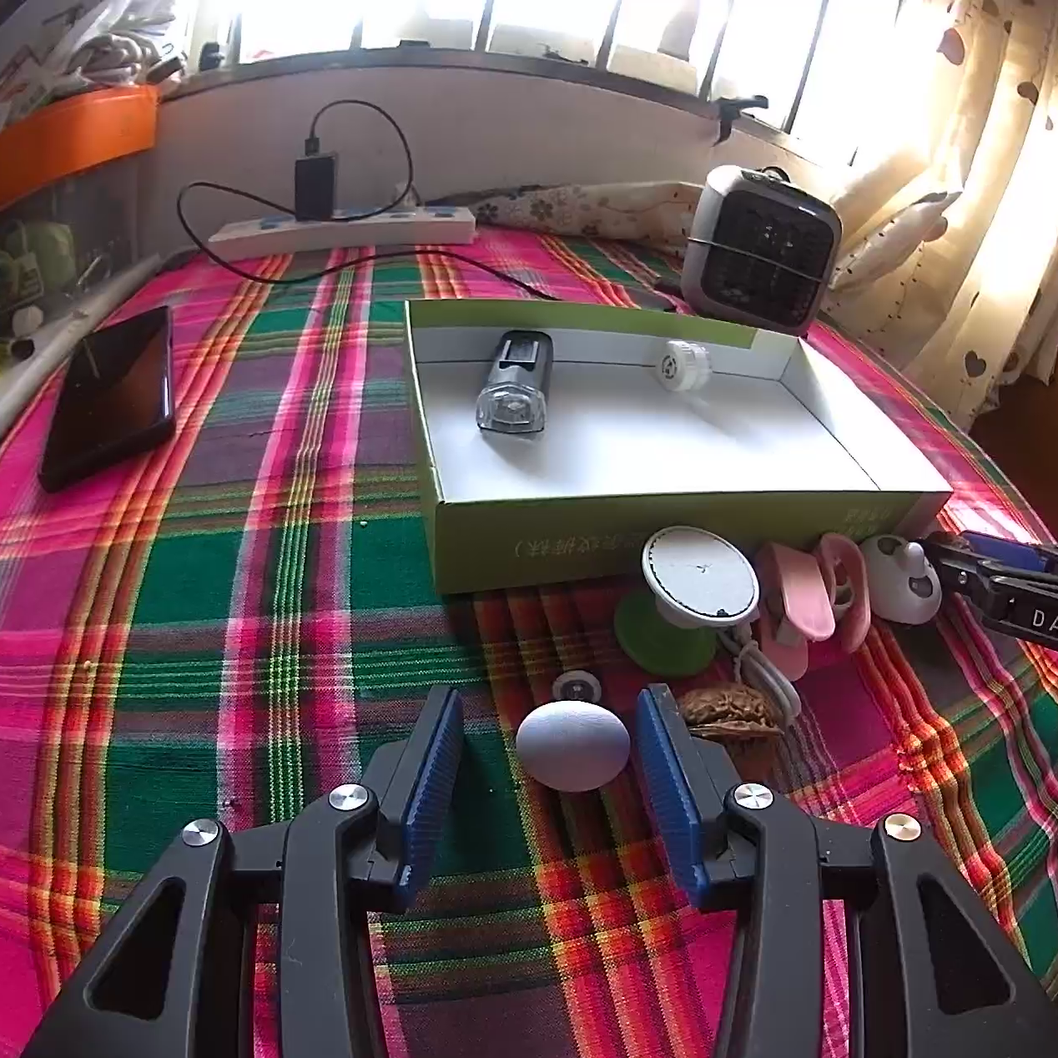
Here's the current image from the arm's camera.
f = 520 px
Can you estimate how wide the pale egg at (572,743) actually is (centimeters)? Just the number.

2.6

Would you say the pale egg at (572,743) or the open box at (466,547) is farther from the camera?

open box

